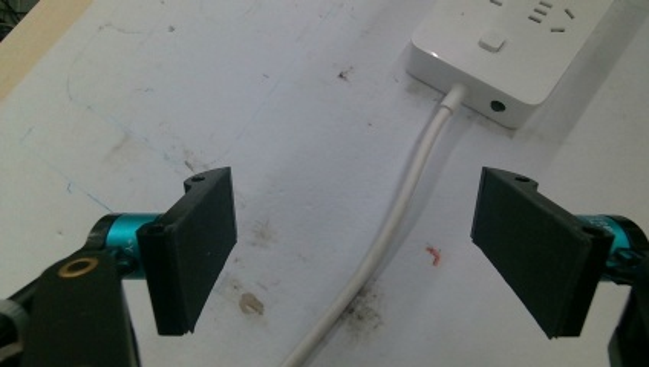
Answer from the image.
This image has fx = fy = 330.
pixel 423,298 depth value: 18.7 cm.
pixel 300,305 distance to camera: 19.5 cm.
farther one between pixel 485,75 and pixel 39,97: Pixel 39,97.
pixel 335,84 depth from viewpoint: 23.8 cm.
